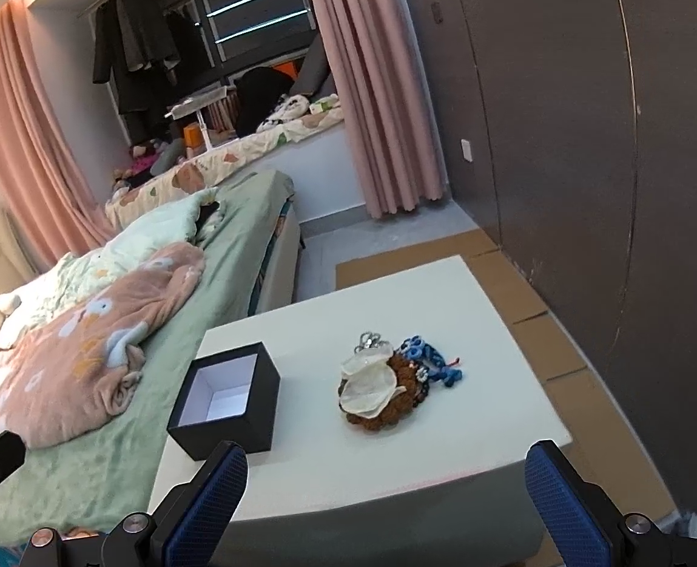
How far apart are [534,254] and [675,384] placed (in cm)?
65.7

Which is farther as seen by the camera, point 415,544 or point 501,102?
point 501,102

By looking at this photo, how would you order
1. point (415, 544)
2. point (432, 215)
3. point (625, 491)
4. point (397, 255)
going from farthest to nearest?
point (432, 215) → point (397, 255) → point (625, 491) → point (415, 544)

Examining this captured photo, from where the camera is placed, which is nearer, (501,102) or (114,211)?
(501,102)

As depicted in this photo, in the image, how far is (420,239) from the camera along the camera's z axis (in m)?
1.664

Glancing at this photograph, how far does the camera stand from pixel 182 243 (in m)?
0.971

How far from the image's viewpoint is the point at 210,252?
1.008 metres

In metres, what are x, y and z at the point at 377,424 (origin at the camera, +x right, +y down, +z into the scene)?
(0.026, 0.130, 0.330)

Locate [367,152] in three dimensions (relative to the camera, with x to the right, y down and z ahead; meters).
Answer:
(0.083, -0.637, 1.732)

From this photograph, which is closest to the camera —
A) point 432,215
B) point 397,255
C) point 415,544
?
point 415,544

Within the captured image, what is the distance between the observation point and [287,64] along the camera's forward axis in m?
2.309

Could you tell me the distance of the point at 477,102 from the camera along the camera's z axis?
114.7 cm

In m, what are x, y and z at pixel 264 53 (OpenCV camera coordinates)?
(-0.645, -1.713, 2.335)

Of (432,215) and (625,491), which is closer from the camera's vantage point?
(625,491)

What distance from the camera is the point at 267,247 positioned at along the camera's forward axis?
4.094ft

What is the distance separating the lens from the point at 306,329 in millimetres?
524

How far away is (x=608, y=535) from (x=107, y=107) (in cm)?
313.2

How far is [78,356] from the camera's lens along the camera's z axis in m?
0.533

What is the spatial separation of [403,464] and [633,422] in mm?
677

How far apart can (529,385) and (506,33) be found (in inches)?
36.25

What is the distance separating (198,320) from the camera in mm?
679

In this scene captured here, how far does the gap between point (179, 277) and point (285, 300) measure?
0.455 m

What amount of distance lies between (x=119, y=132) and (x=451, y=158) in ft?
7.771
